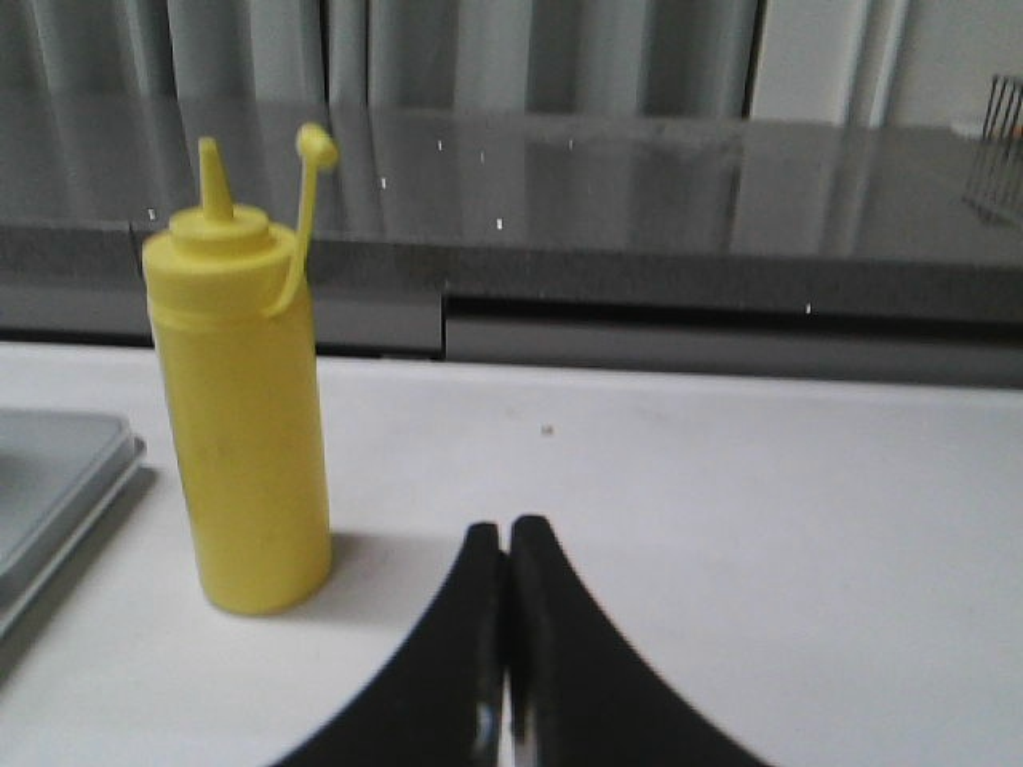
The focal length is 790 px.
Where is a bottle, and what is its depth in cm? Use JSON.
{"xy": [226, 272], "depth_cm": 29.8}
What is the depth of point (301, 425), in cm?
33.9
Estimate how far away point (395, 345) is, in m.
0.614
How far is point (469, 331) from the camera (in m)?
0.603
